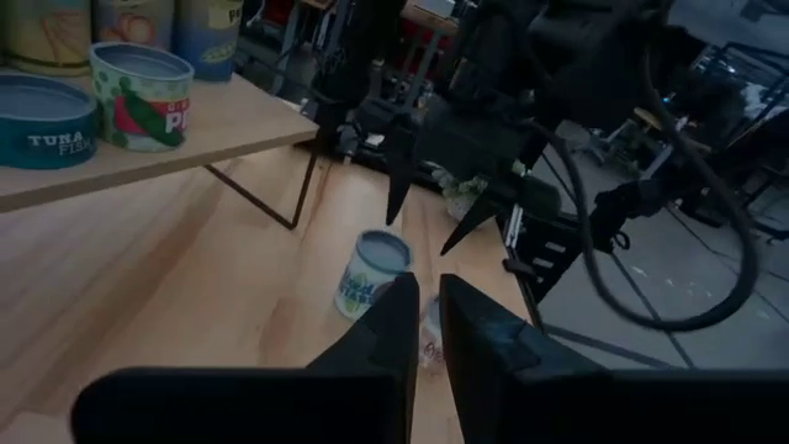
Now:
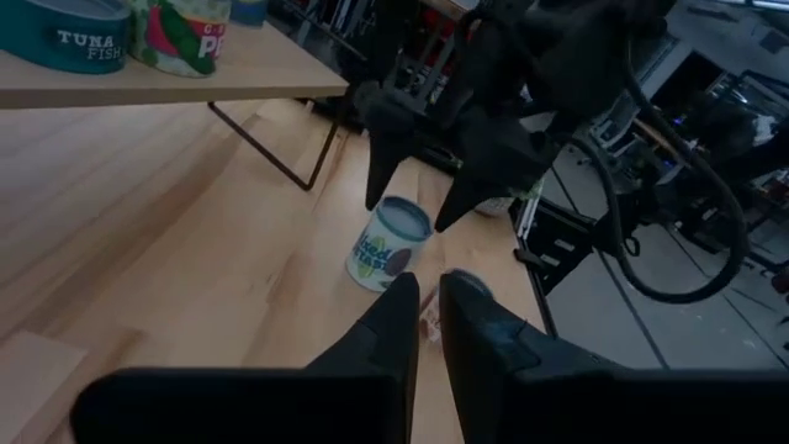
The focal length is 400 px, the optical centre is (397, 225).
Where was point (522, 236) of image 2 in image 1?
[510, 245]
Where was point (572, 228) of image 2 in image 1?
[561, 229]
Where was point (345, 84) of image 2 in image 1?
[316, 127]
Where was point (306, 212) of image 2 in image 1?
[292, 252]
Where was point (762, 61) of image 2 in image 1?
[744, 30]
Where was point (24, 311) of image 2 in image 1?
[24, 391]
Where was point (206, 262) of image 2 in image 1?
[197, 316]
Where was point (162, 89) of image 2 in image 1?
[133, 169]
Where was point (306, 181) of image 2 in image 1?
[290, 220]
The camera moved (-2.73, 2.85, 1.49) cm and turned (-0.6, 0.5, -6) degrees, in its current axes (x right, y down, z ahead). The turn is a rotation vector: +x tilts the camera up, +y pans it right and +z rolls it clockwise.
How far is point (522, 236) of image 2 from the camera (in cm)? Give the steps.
Same point in image 1: (510, 245)
Lens distortion: small
Corrected for the turn = (510, 245) rotated by (0.6, -0.5, 6) degrees = (504, 252)
Shift in x = 504 − 522 = -18 px
Pixels from centre = 504 − 397 = 107 px
Depth = (focal length × move right − pixels from centre × move ahead) ÷ shift = (400 × (-2.73) − 107 × 1.49) ÷ (-18) = (-1092 − 159.43) ÷ (-18) = -1251.43 ÷ (-18) = 69.5 cm
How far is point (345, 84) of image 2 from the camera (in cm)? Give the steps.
Same point in image 1: (316, 127)
Lens distortion: small
Corrected for the turn = (316, 127) rotated by (0.6, -0.5, 6) degrees = (323, 114)
Shift in y = 114 − 84 = 30 px
Pixels from centre = 114 − 225 = -111 px
Depth = (focal length × move down − pixels from centre × move ahead) ÷ shift = (400 × 2.85 − (-111) × 1.49) ÷ 30 = (1140 − (-165.39)) ÷ 30 = 1305.39 ÷ 30 = 43.5 cm
